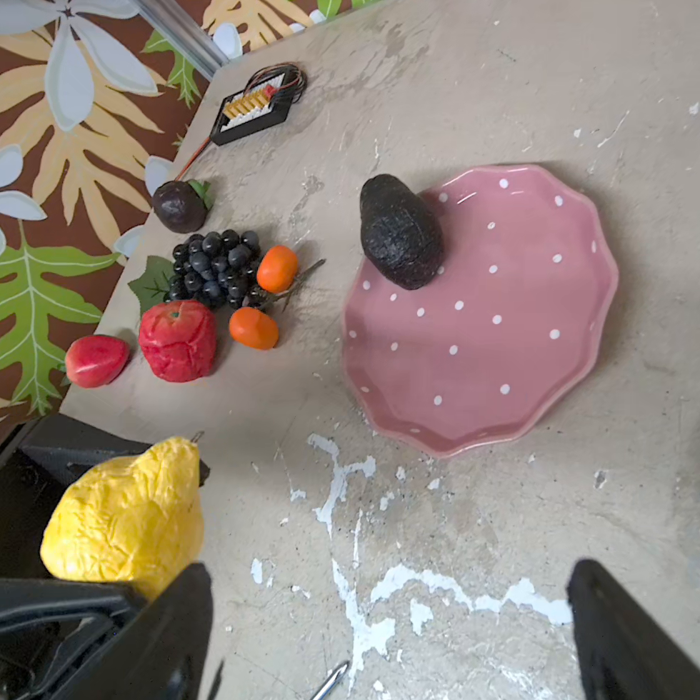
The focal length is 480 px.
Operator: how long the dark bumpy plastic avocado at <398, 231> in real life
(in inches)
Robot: Physically, the dark bumpy plastic avocado at <398, 231> is about 3.0 in in length.
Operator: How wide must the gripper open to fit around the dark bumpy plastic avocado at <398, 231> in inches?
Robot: The width of the dark bumpy plastic avocado at <398, 231> is 2.1 in.
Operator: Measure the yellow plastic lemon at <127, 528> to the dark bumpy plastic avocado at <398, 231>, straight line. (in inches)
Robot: Between the yellow plastic lemon at <127, 528> and the dark bumpy plastic avocado at <398, 231>, the distance is 8.8 in.
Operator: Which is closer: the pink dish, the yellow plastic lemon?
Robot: Checking the pink dish against the yellow plastic lemon, the one with less depth is the yellow plastic lemon.
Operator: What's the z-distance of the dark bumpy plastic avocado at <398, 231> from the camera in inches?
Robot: The depth of the dark bumpy plastic avocado at <398, 231> is 12.8 in.
